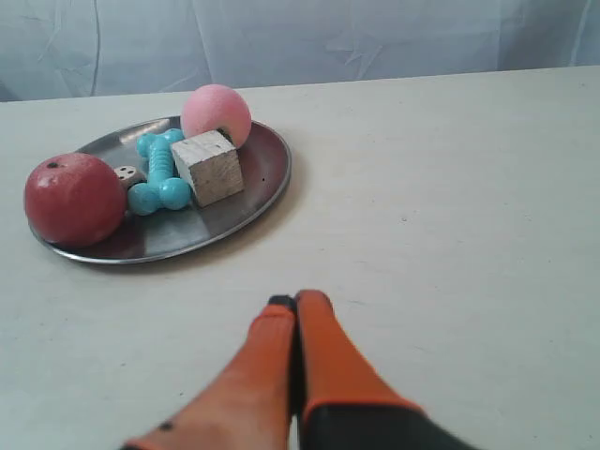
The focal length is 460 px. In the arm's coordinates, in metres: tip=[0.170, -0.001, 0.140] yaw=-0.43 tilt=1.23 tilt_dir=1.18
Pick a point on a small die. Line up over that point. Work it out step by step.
Small die: pixel (129, 175)
Spot straight below the gripper: below the image
Error right in the image ≈ -0.176 m
Error up in the image ≈ 0.290 m
Image right, in the arm's axes = (cos(yaw), sin(yaw)) = (cos(-0.43), sin(-0.43)) = (0.909, -0.417)
Image up, in the arm's axes = (-sin(yaw), cos(yaw)) = (0.417, 0.909)
Move = error right × image right + error up × image up = -0.176 × (0.909, -0.417) + 0.290 × (0.417, 0.909) = (-0.039, 0.337) m
Target = tip + move = (0.170, -0.001) + (-0.039, 0.337) = (0.131, 0.336) m
Distance to move = √((-0.039)² + 0.337²) = 0.339 m
Already lined up (within 0.02 m)? 0.339 ≥ 0.02, so no
